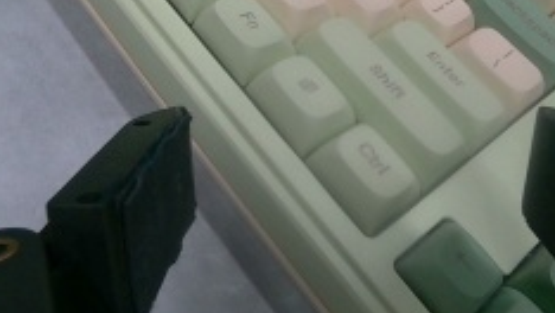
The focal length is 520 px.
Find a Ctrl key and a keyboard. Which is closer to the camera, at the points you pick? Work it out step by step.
Ctrl key: pixel (356, 164), depth ≈ 11.5 cm
Keyboard: pixel (328, 1), depth ≈ 14.3 cm
Comparison: 11.5 < 14.3
Closer to the camera: Ctrl key
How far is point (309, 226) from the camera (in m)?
0.113
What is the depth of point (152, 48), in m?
0.129
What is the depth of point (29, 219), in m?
0.115
